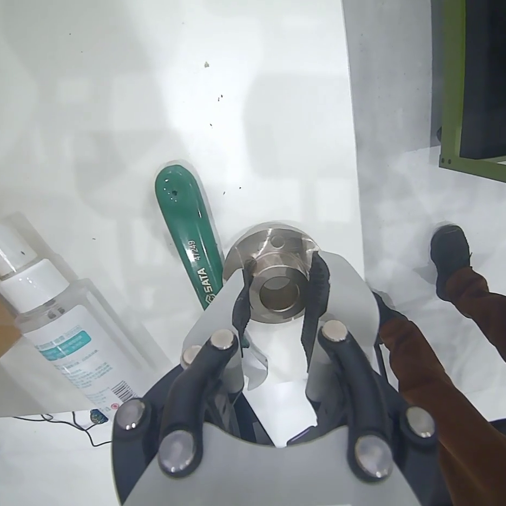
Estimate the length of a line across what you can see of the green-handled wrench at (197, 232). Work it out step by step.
Real size ~ 2.1 cm
Edge pixels: (174, 242), (212, 227)
Size in pixels = sqrt((212 - 174)**2 + (242 - 227)**2) = 41 px
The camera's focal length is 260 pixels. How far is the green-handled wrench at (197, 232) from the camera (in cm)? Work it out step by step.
Distance from the camera = focal length * real size / size in pixels = 260 * 2.1 / 41 = 13.3 cm
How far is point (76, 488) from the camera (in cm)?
141.5
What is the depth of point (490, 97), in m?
0.515
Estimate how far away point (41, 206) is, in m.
0.132
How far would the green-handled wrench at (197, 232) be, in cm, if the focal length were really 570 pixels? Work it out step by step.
Distance from the camera = focal length * real size / size in pixels = 570 * 2.1 / 41 = 29.2 cm
